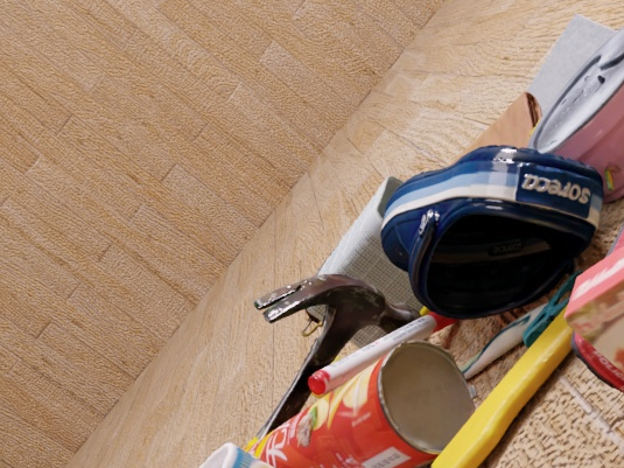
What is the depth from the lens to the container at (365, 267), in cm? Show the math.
Opposite edges: (390, 177), (414, 319)
Real span parallel to the image plane ≈ 11.9 cm
Apparent span = sqrt((414 - 390)^2 + (319 - 177)^2) = 144 px
Focal length ≈ 1070 px
Depth = focal length * real span / apparent span = 1070 * 11.9 / 144 = 88.4 cm
